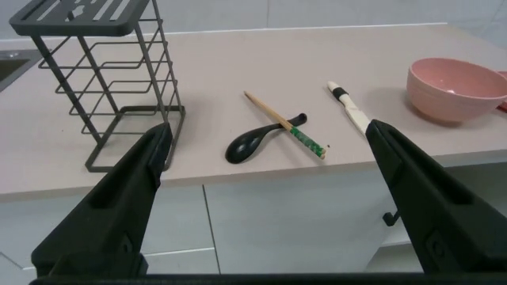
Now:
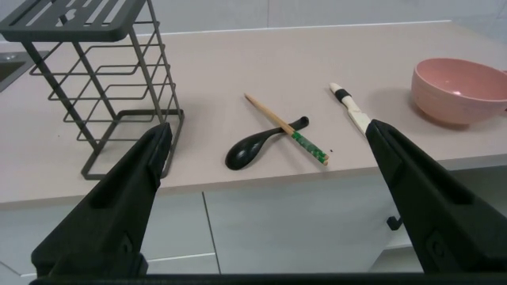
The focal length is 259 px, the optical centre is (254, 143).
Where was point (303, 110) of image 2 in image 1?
[301, 107]
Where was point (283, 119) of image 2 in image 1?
[282, 115]
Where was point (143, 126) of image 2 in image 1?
[147, 119]
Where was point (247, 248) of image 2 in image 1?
[246, 243]
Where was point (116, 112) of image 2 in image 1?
[119, 108]
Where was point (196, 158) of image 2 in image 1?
[196, 152]
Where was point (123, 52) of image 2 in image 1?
[126, 49]
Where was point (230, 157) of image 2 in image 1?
[230, 151]
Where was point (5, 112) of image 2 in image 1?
[10, 107]
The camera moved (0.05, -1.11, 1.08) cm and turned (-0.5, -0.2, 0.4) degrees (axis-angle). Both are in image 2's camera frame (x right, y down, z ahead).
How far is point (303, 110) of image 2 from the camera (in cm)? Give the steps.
In image 1: (301, 107)
Lens distortion: small
Without the rotation = (301, 107) rotated by (0.5, 0.2, -0.4) degrees = (302, 104)
Shift in y = 104 − 110 = -6 px, too small to triangulate
Depth ≈ 47.2 cm
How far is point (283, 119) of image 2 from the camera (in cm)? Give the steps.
In image 1: (282, 115)
Lens distortion: small
Without the rotation = (282, 115) rotated by (0.5, 0.2, -0.4) degrees = (283, 113)
Shift in y = 113 − 119 = -6 px, too small to triangulate
Depth ≈ 45.1 cm
